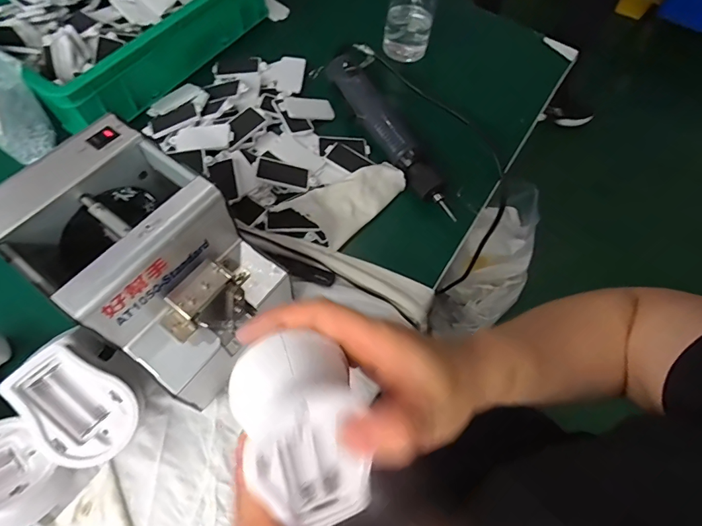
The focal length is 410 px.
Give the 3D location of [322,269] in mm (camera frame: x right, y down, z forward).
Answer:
(-29, 6, 412)

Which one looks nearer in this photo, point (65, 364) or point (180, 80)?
point (65, 364)

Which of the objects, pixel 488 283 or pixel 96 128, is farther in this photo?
pixel 488 283

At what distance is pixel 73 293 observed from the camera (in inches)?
9.85

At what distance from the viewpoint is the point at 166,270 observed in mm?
291

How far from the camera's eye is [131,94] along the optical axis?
0.484 meters

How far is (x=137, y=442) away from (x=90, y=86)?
1.191ft

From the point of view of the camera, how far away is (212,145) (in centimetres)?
45.9

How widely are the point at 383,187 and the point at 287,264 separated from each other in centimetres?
14.0

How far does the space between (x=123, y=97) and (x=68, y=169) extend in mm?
233

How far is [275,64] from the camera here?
54.6cm

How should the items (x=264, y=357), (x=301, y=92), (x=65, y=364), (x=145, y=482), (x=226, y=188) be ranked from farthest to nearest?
(x=301, y=92) > (x=226, y=188) > (x=145, y=482) > (x=65, y=364) > (x=264, y=357)

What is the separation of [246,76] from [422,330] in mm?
392

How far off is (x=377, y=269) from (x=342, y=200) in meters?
0.088

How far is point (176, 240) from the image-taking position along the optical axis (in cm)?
28.4

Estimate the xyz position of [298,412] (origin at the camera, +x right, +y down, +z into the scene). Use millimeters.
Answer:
(-23, 67, 181)

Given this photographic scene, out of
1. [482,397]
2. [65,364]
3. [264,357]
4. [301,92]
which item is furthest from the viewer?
[301,92]

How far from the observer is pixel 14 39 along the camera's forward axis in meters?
0.478

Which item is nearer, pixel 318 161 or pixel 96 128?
pixel 96 128

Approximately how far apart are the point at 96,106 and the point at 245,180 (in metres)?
0.188

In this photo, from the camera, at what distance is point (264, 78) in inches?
21.18

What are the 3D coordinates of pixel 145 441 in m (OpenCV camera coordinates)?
(-0.173, 0.151, 0.344)

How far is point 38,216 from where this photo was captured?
0.285 metres
